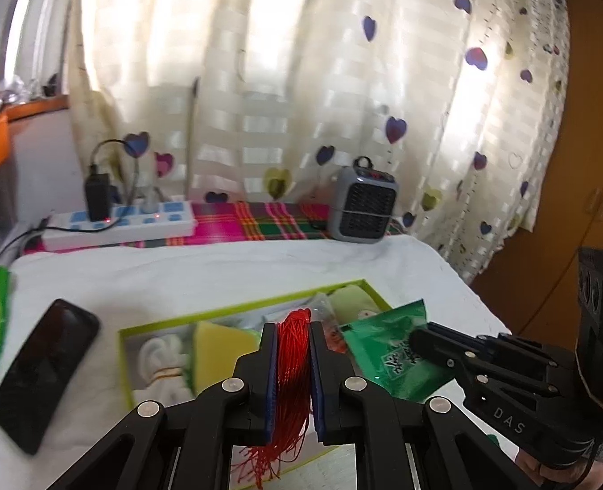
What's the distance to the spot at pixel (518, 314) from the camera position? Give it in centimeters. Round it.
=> Approximately 82 centimeters
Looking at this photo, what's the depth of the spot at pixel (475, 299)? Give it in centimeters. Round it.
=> Approximately 43 centimeters
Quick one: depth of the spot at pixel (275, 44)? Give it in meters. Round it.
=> Approximately 0.38 meters
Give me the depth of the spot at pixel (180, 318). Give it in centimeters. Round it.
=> Approximately 22 centimeters
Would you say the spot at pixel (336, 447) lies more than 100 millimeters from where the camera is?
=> Yes
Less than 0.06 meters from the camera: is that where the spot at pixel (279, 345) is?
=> No
